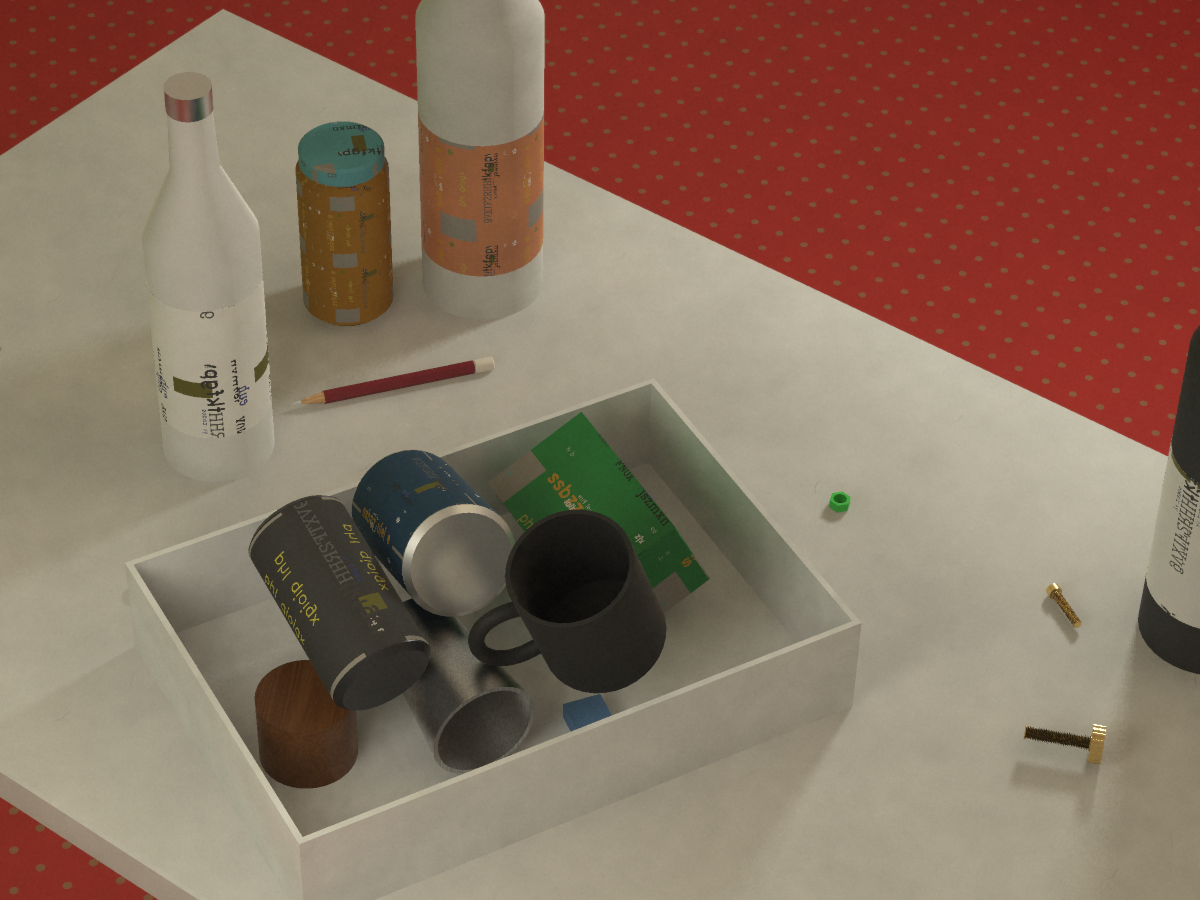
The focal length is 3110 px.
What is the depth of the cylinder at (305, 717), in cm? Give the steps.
Physical size ~ 7.8 cm
Opposite edges: (301, 660), (312, 787)
Size in the image = sqrt((312 - 301)**2 + (787 - 660)**2) = 127 px
Depth = focal length * physical size / size in the image = 3110 * 7.8 / 127 = 191.0 cm
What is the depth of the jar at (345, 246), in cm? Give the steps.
Physical size ~ 14.8 cm
Opposite edges: (339, 122), (349, 325)
Size in the image = sqrt((349 - 339)**2 + (325 - 122)**2) = 203 px
Depth = focal length * physical size / size in the image = 3110 * 14.8 / 203 = 226.7 cm
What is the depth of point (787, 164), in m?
3.44
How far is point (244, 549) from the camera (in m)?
1.98
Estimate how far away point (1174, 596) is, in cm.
196.4
